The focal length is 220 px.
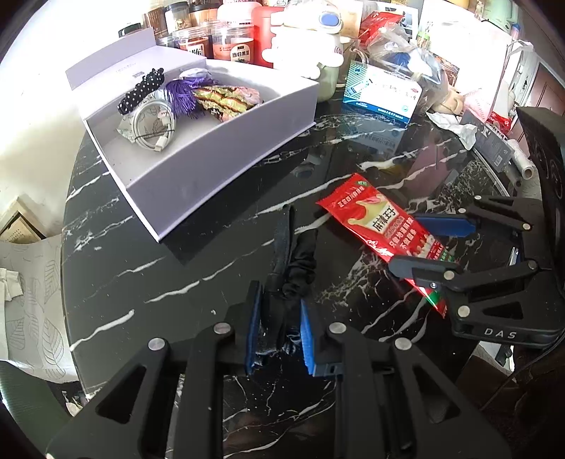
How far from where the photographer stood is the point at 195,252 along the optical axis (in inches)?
6.12

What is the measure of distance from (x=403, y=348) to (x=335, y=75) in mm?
326

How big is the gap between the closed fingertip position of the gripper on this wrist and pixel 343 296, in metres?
0.05

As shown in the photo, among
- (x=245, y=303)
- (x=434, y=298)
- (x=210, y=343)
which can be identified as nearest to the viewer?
(x=210, y=343)

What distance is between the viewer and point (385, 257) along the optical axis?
5.81 inches

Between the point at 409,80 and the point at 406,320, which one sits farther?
the point at 409,80

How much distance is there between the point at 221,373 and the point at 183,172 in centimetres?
13.1

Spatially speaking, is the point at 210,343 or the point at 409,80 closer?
the point at 210,343

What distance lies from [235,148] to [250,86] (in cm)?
17.1

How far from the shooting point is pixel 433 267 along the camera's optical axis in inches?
4.38

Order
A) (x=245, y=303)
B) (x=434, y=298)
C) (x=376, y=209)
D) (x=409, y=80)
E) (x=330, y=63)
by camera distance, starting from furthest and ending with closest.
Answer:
(x=409, y=80)
(x=330, y=63)
(x=376, y=209)
(x=434, y=298)
(x=245, y=303)

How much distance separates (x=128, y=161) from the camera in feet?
0.67

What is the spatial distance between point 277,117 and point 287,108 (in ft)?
0.05

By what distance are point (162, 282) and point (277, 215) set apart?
106 millimetres

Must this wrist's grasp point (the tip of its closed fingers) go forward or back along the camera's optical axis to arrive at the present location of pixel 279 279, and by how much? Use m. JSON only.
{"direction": "back", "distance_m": 0.021}

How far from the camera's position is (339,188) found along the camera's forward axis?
0.604 feet

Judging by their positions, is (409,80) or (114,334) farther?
(409,80)

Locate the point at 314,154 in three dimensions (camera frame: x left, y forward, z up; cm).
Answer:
(-3.8, 22.2, 7.8)

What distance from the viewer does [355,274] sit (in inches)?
5.98

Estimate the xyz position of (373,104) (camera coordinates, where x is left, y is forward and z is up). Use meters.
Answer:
(-0.153, 0.289, 0.200)

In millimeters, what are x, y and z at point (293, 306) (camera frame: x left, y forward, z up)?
(-7, 105, -40)

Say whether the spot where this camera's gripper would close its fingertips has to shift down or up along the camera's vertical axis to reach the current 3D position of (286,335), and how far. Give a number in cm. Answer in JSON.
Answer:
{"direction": "down", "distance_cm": 2.1}

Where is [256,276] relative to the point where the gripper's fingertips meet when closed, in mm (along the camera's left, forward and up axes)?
(15, 18, 1)

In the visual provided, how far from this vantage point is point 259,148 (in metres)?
0.20

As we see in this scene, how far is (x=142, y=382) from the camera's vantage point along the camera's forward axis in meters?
0.04

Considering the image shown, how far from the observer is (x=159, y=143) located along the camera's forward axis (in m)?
0.20

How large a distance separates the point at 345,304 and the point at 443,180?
22.1 centimetres
